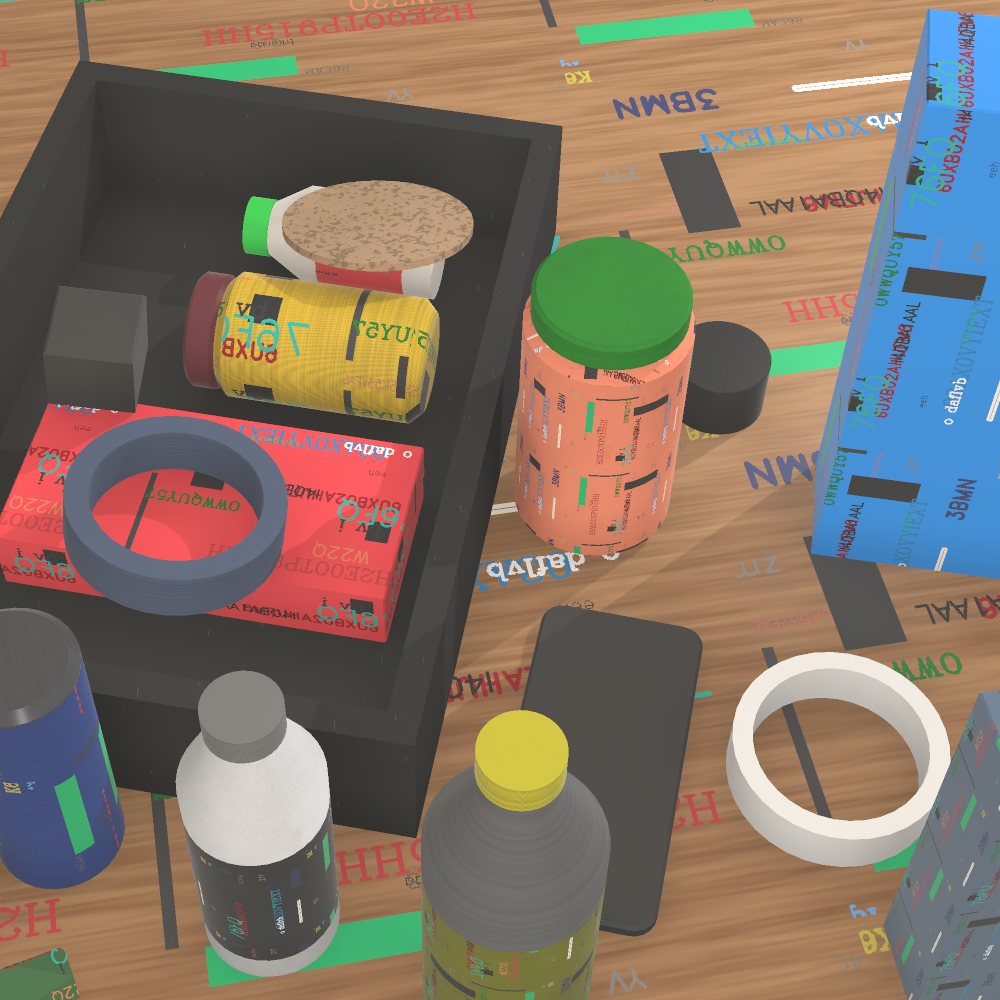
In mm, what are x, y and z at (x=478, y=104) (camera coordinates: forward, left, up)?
(1103, 13, 231)

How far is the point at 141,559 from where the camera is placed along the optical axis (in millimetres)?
798

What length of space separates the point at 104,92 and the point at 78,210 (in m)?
0.06

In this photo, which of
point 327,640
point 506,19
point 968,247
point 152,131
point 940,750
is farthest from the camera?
point 506,19

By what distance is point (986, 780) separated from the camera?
2.121 feet

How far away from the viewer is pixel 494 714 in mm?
842

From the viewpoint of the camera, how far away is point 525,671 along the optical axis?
2.810 ft

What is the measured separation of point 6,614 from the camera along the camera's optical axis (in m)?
0.71

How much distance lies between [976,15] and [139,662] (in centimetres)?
45.0

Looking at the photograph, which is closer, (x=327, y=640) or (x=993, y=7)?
(x=327, y=640)

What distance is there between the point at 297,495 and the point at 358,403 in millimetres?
68

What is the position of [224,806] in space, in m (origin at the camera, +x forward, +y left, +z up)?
(0.669, 0.098, -0.109)

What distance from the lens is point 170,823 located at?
804 mm

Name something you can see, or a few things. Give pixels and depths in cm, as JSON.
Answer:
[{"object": "bottle", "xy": [513, 871], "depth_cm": 62.1}, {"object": "coaster", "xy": [377, 226], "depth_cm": 93.5}]

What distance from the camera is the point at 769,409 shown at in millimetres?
960

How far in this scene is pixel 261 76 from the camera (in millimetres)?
1114

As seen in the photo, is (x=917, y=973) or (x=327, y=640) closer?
(x=917, y=973)

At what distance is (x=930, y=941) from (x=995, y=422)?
22.7 cm
